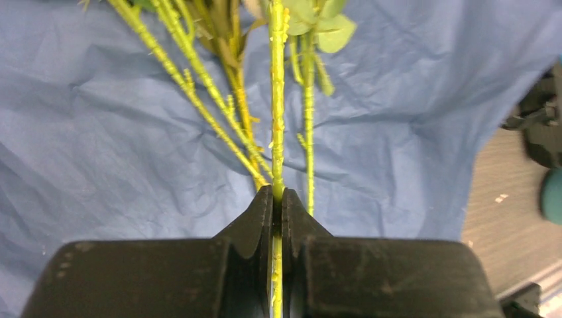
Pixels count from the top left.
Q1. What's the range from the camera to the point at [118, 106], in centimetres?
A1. 18.1 cm

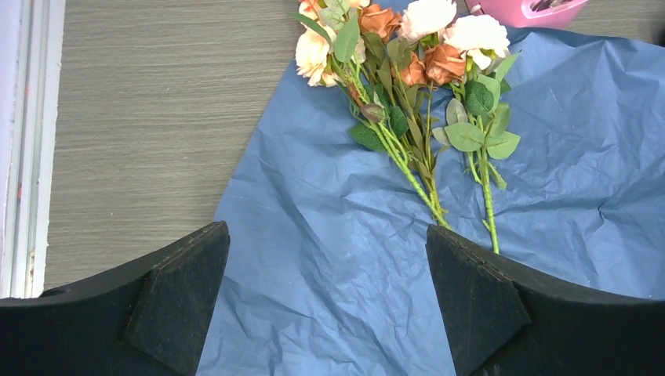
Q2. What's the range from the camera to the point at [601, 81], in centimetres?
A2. 34.7 cm

